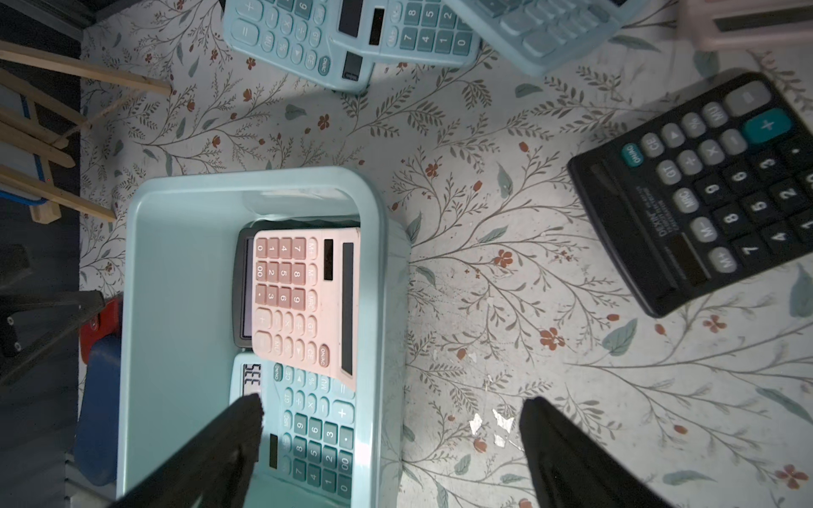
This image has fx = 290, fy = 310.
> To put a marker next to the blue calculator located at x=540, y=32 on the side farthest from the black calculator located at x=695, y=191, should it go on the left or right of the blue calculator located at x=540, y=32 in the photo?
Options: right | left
left
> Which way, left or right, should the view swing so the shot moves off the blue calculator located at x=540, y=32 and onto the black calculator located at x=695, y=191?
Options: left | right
right
